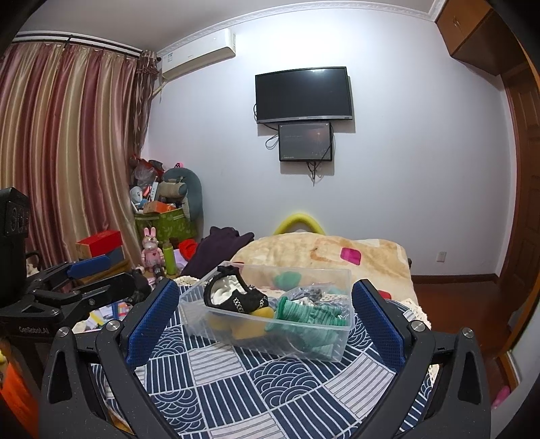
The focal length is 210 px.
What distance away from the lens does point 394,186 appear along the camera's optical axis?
4.301 feet

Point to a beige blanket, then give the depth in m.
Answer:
[323,256], 0.753 m

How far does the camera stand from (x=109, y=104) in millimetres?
1285

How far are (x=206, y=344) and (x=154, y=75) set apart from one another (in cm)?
257.8

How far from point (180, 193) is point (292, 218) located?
0.98m

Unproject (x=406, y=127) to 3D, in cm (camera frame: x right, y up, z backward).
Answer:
(105.4, 71.5, -115.3)

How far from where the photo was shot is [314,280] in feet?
1.24

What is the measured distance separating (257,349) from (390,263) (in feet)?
2.17

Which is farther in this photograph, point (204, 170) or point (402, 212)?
point (204, 170)

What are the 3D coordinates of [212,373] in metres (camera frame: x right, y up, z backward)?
(-0.070, -0.202, -0.223)

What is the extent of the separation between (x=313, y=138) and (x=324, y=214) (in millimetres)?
572

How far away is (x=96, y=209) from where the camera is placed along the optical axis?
1.37m

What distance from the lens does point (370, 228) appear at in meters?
1.46

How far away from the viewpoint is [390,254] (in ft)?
2.40

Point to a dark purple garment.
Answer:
(216, 246)

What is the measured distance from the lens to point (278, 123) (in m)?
1.45

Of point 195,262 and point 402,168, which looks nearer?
point 195,262

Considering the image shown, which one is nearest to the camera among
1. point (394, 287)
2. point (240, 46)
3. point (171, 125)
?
point (394, 287)

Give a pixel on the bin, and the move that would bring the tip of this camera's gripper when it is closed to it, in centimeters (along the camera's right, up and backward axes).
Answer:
(344,340), offset (9.6, -10.4, -8.2)

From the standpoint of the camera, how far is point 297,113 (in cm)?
135.1
